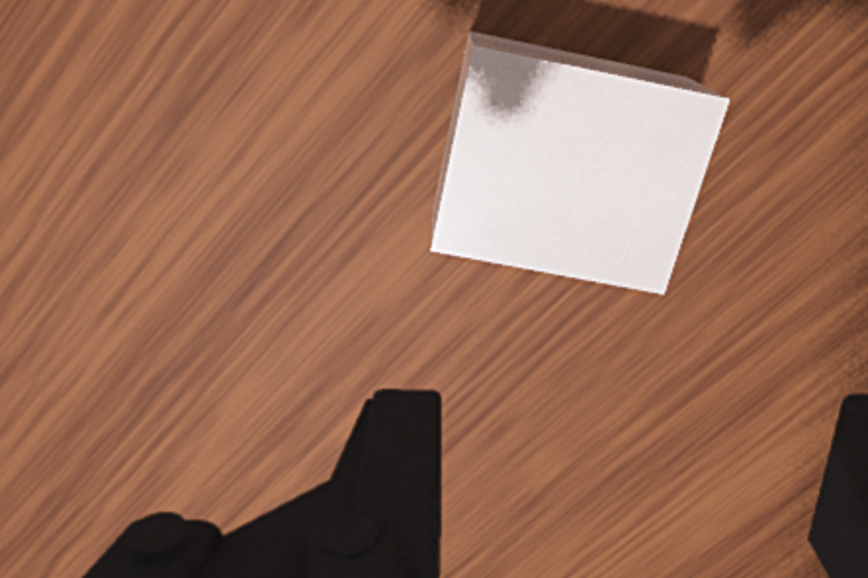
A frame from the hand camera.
The spot at pixel (x=259, y=102) is on the left or the right of the end effector?
Answer:
left
Give me the fingertip distance to the block. Measure in centimetres. Just the number.
Answer:
9
Is the gripper's aim off the spot at pixel (x=417, y=45) by no more than 1.9 centimeters?
Answer:
no
In this wrist-cam shot, is the spot at pixel (x=94, y=467) on the left or the right side of the fingers?
Answer:
left
Should the gripper go up or down in the onboard camera view so it's aimed squarely at the spot at pixel (x=259, y=102)?
Answer:
up
What's the distance from my viewpoint to the spot at pixel (x=417, y=45), in centimetres? Just the number.
Answer:
19
